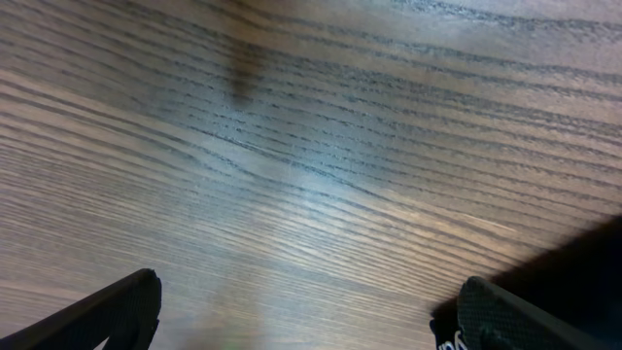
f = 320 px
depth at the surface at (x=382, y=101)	0.113 m.
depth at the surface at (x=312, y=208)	0.150 m.
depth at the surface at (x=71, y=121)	0.125 m.
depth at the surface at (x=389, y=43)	0.100 m.
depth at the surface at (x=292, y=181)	0.139 m.
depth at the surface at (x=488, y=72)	0.104 m.
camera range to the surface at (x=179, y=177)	0.141 m.
